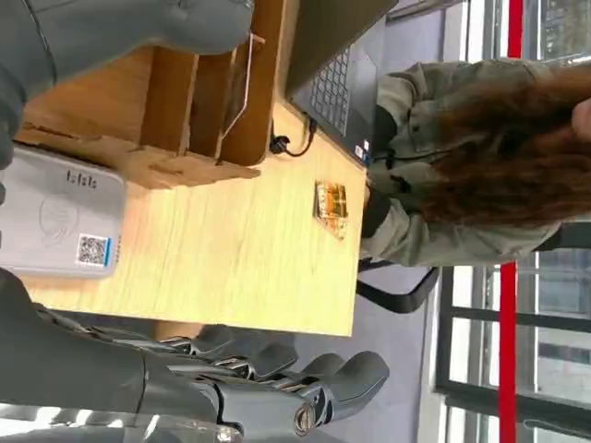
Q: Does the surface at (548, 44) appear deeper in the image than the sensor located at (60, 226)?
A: yes
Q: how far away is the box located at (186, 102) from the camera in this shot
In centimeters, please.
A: approx. 26.4 centimeters
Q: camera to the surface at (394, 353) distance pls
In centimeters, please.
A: approx. 270.0 centimeters
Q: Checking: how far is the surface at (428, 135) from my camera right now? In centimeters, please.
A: approx. 86.6 centimeters
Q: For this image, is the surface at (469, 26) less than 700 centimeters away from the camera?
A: yes
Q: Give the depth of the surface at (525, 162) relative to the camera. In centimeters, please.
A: approx. 76.0 centimeters
